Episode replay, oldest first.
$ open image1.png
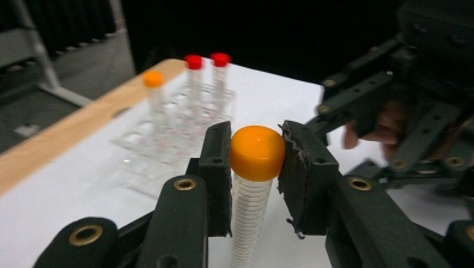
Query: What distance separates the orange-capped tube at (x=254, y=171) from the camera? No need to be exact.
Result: 87mm
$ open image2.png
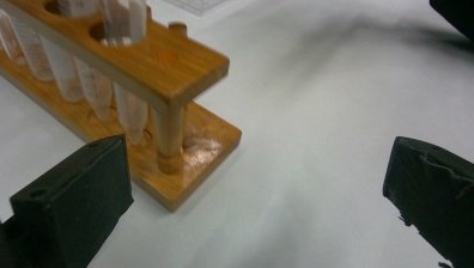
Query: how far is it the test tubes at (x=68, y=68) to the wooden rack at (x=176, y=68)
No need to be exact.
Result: 94mm
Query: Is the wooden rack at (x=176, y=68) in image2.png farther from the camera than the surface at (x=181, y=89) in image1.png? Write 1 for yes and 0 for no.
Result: 0
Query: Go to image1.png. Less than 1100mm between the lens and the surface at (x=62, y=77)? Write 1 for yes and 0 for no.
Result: 0
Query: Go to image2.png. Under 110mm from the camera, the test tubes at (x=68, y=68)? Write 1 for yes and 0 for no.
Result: 0
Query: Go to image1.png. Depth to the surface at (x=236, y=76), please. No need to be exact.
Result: 559mm
